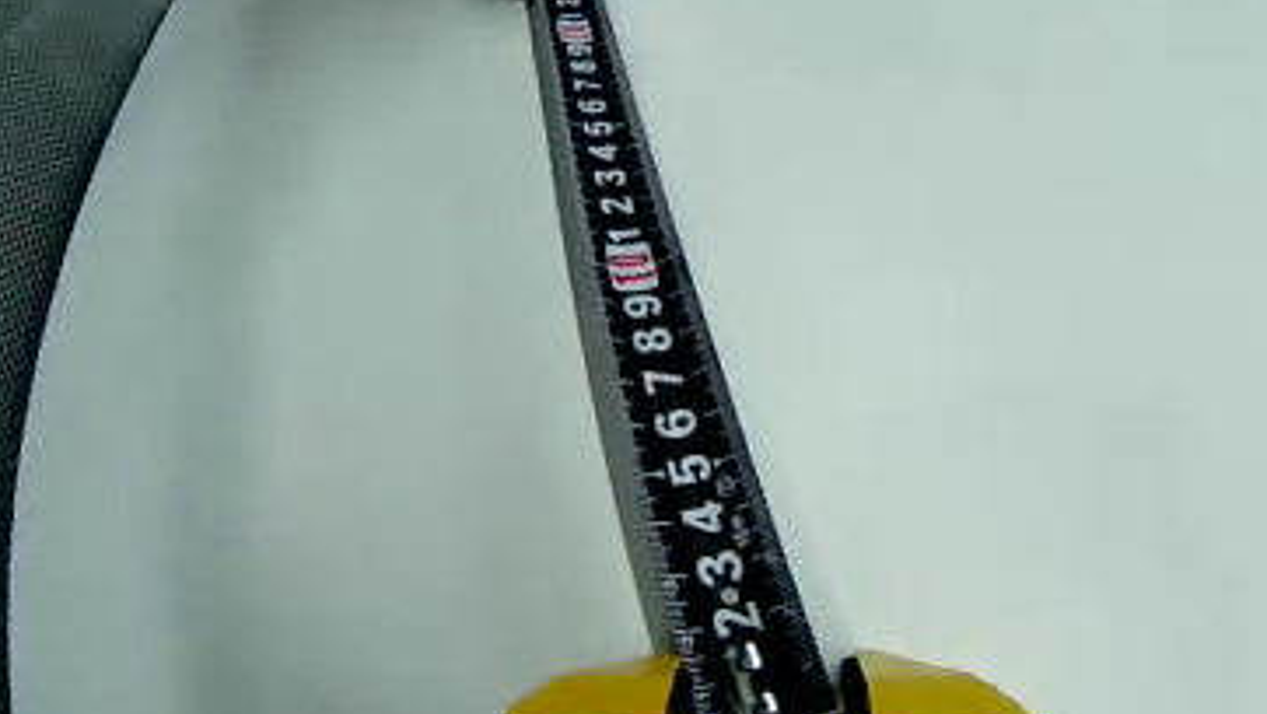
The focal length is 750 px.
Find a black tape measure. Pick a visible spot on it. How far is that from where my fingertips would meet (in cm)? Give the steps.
Where the fingertips would meet: at (769, 650), depth ≈ 12.5 cm
Black tape measure: at (698, 519), depth ≈ 13.5 cm
Ahead = object depth - fingertip depth = 13.5 - 12.5 = 1.0 cm
Right of the fingertips ≈ -1.3 cm
Down from the fingertips ≈ -2.3 cm
Straight-line distance = √(ahead² + right² + down²) = √(1.0² + (-1.3)² + (-2.3)²) = 2.8 cm
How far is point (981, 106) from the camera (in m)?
0.213
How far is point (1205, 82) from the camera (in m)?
0.229
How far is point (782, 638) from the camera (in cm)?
12.5
